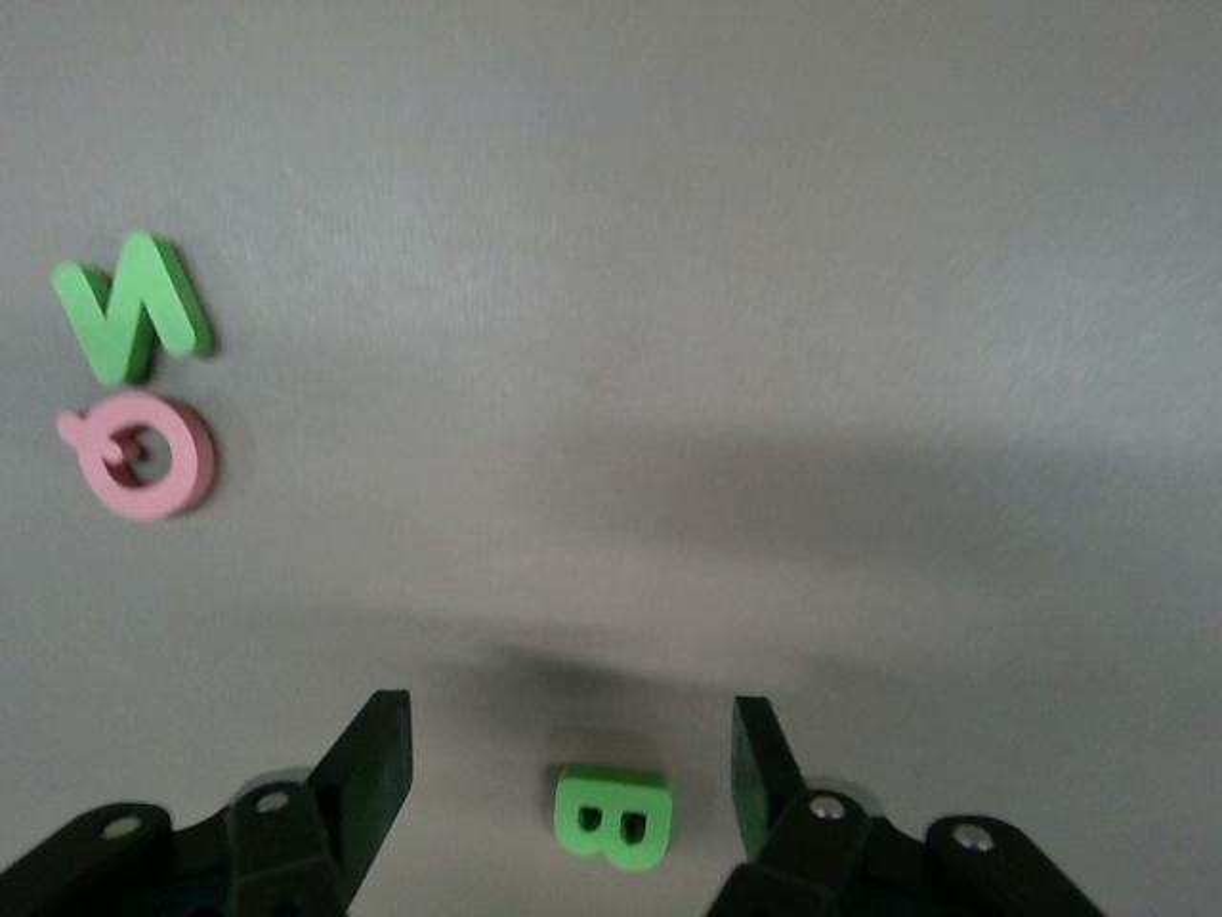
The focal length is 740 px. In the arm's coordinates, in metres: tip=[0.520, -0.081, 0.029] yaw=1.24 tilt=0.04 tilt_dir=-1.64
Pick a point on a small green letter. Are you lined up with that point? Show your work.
Small green letter: at (613, 812)
Where the gripper would land: (584, 683)
Gap right in the image: about 0.008 m
Gap up in the image: about -0.032 m
Image right, in the arm's axes = (cos(yaw), sin(yaw)) = (cos(1.24), sin(1.24)) = (0.325, 0.946)
Image up, in the arm's axes = (-sin(yaw), cos(yaw)) = (-0.946, 0.325)
Move = gap right * image right + gap up * image up = 0.008 * (0.325, 0.946) + (-0.032) * (-0.946, 0.325) = (0.033, -0.003) m
New position = tip + move = (0.520, -0.081) + (0.033, -0.003) = (0.553, -0.084) m
Distance to move = sqrt(0.033^2 + (-0.003)^2) = 0.033 m
Lined up (within 0.02 m)? 0.033 >= 0.02, so no
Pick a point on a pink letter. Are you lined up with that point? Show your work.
Pink letter: at (104, 434)
Where the gripper would land: (584, 683)
Gap right in the image: about -0.122 m
Gap up in the image: about 0.070 m
Image right, in the arm's axes = (cos(yaw), sin(yaw)) = (cos(1.24), sin(1.24)) = (0.325, 0.946)
Image up, in the arm's axes = (-sin(yaw), cos(yaw)) = (-0.946, 0.325)
Move = gap right * image right + gap up * image up = -0.122 * (0.325, 0.946) + 0.070 * (-0.946, 0.325) = (-0.106, -0.093) m
New position = tip + move = (0.520, -0.081) + (-0.106, -0.093) = (0.414, -0.174) m
Distance to move = sqrt((-0.106)^2 + (-0.093)^2) = 0.141 m
Lined up (within 0.02 m)? 0.141 >= 0.02, so no
